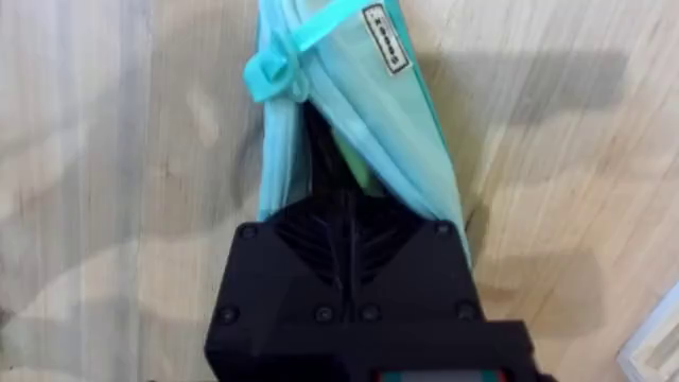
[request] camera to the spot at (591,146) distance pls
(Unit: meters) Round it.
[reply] About 0.22 meters.
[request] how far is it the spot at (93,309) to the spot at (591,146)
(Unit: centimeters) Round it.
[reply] About 40 centimeters.
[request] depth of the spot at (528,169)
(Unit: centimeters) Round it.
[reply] About 23 centimeters.
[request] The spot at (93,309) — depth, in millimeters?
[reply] About 338 millimeters.
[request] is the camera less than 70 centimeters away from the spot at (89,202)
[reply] Yes.
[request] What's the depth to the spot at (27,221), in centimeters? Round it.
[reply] About 32 centimeters.
